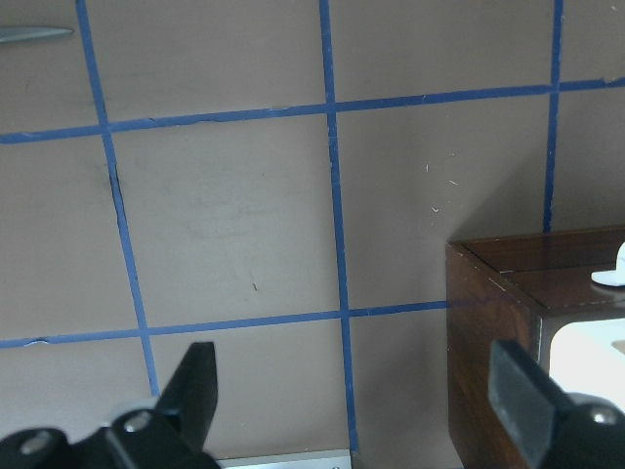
Prompt: Depth of point (65, 211) from the viewer? Tell me briefly.
Response: Somewhere near 19.5 inches.

Prompt: Find the real distance, not the image one, between point (465, 271) and point (1, 198). Tell me briefly.
Response: That's roughly 19.6 inches.

Prompt: Verify: point (465, 271) has smaller depth from the camera than point (207, 406).
Response: No.

Prompt: Looking at this photo, what's the depth of point (391, 99)? Tell me briefly.
Response: Maybe 18.8 inches.

Prompt: what is distance of point (1, 198) to the camera
Tell me briefly.
Response: About 19.3 inches from the camera.

Prompt: Range to point (295, 374)? Tell me briefly.
Response: Around 22.0 inches.

Prompt: What's the range from the camera to point (342, 16)? Tell me briefly.
Response: Around 17.9 inches.

